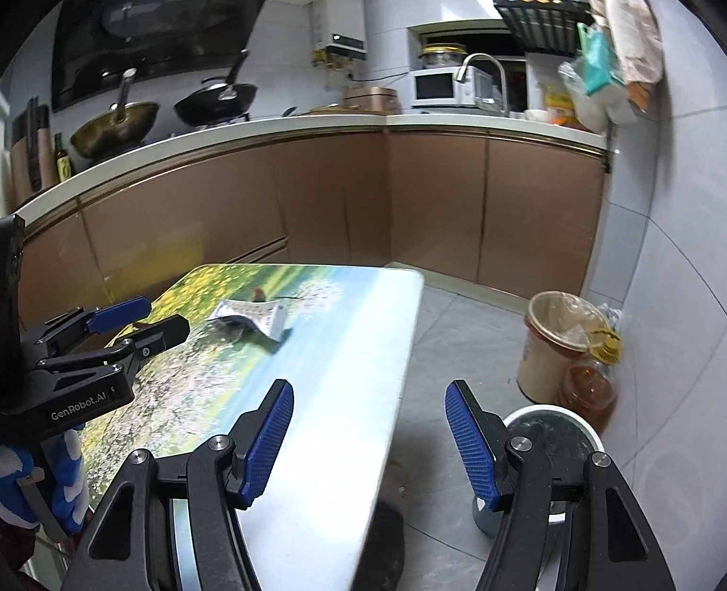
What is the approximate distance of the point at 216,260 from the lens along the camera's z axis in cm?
73.8

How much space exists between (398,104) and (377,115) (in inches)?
25.11

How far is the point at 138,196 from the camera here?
0.50 meters

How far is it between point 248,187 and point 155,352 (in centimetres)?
72.6

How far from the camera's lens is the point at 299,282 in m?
0.56

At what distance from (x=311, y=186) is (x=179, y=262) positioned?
0.50 metres

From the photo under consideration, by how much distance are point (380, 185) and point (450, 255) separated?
433mm

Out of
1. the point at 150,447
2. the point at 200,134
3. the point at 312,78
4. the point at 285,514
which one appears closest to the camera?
the point at 285,514

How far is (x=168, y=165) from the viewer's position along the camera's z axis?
540mm

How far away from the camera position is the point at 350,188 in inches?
42.72

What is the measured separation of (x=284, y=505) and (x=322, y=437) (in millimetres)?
84

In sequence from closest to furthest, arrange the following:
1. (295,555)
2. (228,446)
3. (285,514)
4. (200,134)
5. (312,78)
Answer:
(228,446) < (295,555) < (285,514) < (200,134) < (312,78)

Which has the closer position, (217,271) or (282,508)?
(282,508)

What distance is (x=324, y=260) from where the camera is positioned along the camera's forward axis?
3.573ft

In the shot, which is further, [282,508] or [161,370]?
[161,370]

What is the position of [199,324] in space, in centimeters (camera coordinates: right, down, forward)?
(-29.0, 4.9, 46.0)

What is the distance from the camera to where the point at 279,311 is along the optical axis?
39.9cm

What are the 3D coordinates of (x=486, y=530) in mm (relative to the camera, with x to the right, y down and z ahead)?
(271, 516, 448)

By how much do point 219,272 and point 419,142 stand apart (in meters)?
0.92

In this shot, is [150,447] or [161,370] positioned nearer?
[150,447]

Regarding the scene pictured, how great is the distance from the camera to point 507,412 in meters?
0.75

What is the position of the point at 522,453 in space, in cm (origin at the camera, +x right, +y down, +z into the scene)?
(4.5, 4.4, 6.5)

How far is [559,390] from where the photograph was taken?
1.973 feet
